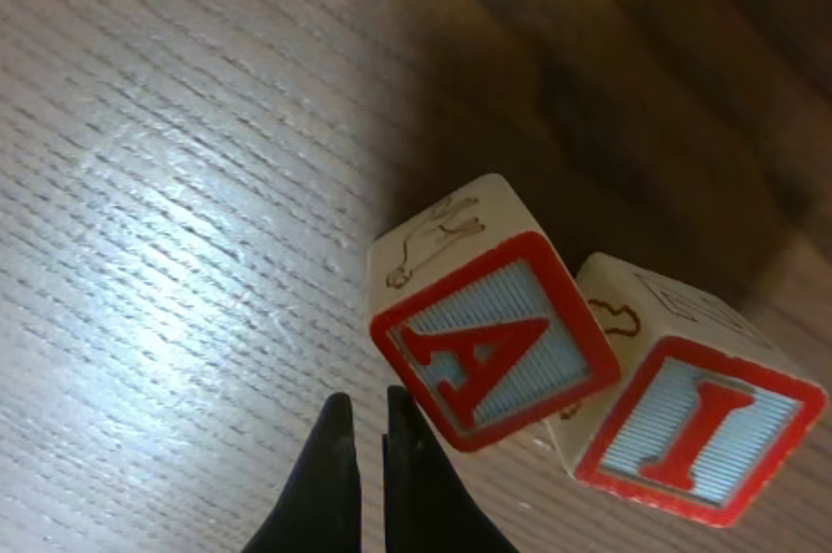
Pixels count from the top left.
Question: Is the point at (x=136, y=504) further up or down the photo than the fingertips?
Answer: down

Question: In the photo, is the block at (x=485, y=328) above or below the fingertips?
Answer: above

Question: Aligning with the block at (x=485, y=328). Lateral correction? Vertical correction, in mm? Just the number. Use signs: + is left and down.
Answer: -19, -23

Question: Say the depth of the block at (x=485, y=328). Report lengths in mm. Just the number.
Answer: 84

